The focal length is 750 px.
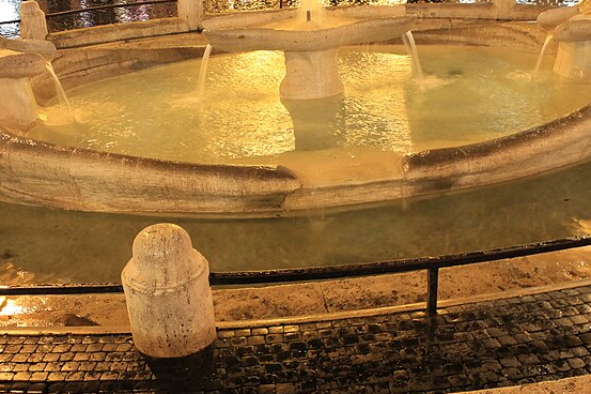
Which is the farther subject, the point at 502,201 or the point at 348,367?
the point at 502,201

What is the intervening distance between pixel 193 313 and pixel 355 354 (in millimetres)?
760

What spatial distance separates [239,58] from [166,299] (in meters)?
6.39

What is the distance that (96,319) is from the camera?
384 centimetres

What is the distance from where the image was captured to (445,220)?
4988 mm

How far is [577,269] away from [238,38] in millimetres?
3626

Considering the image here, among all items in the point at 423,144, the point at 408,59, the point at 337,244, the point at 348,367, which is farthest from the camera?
the point at 408,59

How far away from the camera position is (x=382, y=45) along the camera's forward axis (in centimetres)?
924

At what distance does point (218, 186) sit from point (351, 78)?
3552 mm

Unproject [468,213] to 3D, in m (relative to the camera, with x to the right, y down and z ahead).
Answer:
(1.17, 0.11, 5.05)

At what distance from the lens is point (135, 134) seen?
654 centimetres

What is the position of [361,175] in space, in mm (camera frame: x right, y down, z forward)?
(448, -149, 5031)

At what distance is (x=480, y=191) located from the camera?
5316 mm

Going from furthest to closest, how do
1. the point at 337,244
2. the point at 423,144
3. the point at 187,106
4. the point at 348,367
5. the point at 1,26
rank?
the point at 1,26
the point at 187,106
the point at 423,144
the point at 337,244
the point at 348,367

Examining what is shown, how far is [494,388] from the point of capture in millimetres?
3033

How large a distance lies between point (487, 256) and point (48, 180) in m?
3.30

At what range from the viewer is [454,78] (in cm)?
779

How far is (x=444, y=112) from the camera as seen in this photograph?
6.69 m

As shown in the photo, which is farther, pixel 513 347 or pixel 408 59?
pixel 408 59

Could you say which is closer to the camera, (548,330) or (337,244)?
(548,330)

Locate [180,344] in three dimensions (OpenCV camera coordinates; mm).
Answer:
(-526, 669, 3441)

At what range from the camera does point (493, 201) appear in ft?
17.0

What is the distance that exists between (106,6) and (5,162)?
5.01m
